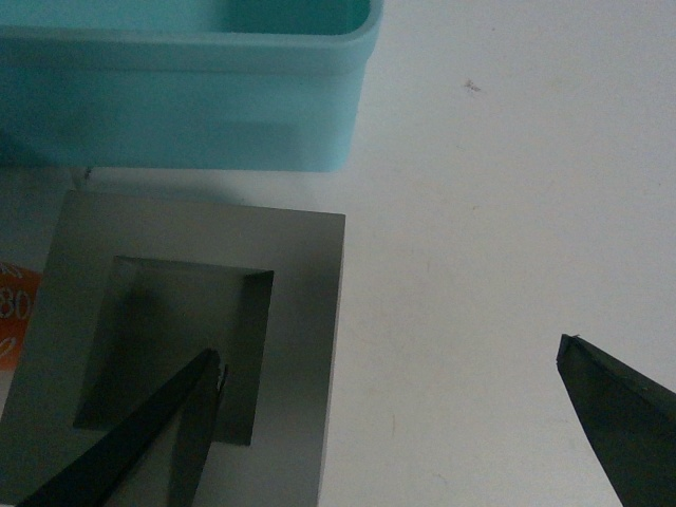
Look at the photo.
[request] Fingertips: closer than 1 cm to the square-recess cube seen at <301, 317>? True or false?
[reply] false
